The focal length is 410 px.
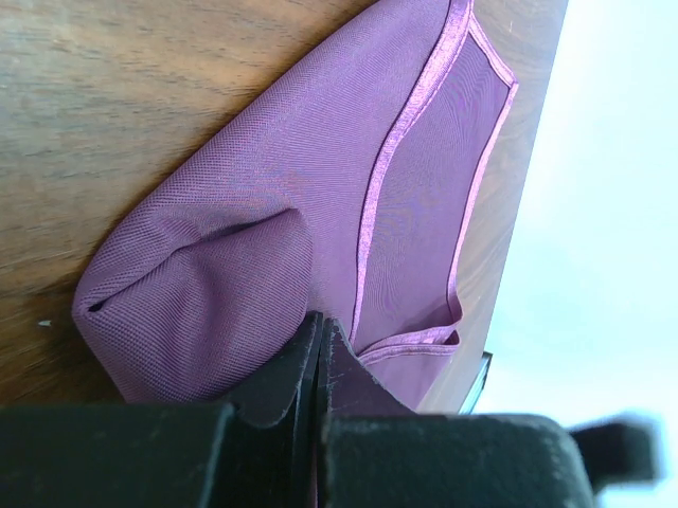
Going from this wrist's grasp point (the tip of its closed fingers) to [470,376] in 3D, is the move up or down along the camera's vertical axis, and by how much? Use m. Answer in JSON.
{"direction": "down", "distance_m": 0.153}

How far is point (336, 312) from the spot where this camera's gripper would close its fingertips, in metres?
0.021

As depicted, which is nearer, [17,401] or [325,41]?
[17,401]

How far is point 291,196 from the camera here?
0.123 metres

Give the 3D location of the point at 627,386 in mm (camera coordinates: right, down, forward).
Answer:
(420, 193, 608)

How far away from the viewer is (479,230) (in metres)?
0.386

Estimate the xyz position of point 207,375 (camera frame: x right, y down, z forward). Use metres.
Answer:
(-0.031, 0.026, 0.092)

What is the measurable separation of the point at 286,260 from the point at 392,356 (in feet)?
0.485

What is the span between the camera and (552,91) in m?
0.549

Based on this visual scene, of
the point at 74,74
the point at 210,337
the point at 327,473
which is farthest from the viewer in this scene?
the point at 210,337

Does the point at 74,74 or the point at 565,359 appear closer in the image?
the point at 74,74

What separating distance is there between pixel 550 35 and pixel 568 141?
0.567ft

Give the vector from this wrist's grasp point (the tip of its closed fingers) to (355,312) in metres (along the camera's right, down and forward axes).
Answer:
(0.012, 0.000, 0.036)

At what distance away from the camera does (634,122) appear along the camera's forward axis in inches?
20.24

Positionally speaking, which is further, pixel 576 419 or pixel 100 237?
pixel 576 419

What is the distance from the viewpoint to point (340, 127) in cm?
13.6

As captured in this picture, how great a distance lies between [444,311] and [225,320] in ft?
0.809

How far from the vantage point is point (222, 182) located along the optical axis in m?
0.096

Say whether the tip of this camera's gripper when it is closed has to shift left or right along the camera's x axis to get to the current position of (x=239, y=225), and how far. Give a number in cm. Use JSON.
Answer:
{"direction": "left", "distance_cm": 2.0}

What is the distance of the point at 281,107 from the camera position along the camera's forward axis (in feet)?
0.354

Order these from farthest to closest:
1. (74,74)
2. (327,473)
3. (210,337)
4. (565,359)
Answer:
(565,359) > (210,337) > (74,74) > (327,473)

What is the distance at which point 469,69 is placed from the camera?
0.746 ft

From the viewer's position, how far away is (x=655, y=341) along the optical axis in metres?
0.571

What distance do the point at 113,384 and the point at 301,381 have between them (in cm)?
4.2

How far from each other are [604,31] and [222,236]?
600mm

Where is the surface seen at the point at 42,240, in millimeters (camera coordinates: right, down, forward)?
(-52, -3, 70)

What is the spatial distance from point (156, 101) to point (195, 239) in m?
0.031
